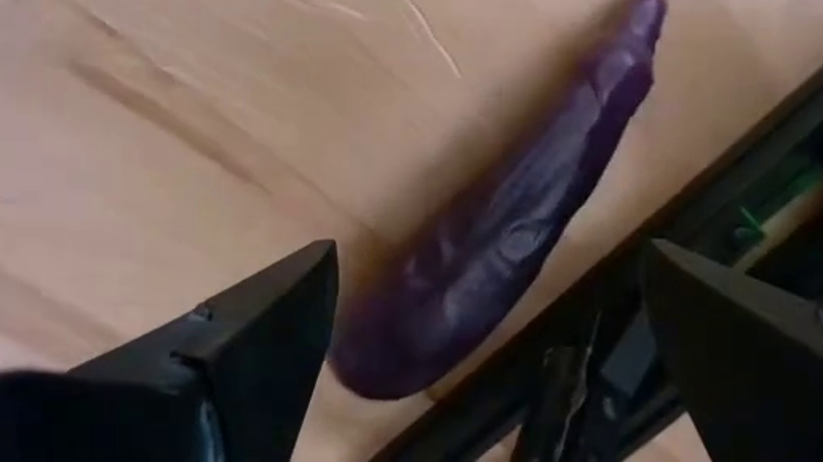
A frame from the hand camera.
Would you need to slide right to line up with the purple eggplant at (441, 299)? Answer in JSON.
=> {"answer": false}
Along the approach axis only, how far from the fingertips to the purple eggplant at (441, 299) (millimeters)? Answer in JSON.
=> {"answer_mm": 51}
